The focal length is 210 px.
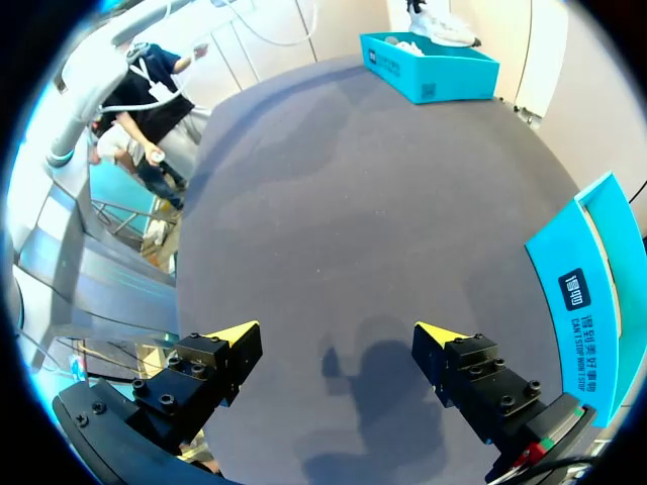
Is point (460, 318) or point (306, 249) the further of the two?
point (306, 249)

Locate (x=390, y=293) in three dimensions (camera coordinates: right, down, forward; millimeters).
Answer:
(71, 60, 275)

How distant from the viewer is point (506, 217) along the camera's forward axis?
0.901ft

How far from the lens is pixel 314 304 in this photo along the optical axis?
0.948 ft

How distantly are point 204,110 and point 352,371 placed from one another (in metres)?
1.372

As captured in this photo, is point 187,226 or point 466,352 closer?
point 466,352

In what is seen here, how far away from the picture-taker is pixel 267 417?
9.14 inches

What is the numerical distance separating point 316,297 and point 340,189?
0.604ft

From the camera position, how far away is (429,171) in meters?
0.336

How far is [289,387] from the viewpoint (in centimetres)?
24.9

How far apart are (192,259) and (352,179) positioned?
0.357 metres

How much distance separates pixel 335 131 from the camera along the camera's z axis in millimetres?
421

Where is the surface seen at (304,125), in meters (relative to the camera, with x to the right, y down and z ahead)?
(-0.080, -0.299, 0.453)

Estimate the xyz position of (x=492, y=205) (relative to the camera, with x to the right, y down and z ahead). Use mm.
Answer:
(265, -74, 288)

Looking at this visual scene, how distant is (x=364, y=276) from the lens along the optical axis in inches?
11.46

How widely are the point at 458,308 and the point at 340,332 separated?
0.164 metres

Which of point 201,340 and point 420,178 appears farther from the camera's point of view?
point 420,178

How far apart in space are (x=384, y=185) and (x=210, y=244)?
346mm

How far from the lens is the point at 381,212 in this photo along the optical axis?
0.322 meters

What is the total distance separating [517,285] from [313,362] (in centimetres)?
32.0

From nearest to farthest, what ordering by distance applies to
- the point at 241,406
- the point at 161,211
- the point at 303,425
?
the point at 303,425 → the point at 241,406 → the point at 161,211

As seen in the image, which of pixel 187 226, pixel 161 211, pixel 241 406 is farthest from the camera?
pixel 161 211

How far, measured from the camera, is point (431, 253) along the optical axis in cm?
28.3
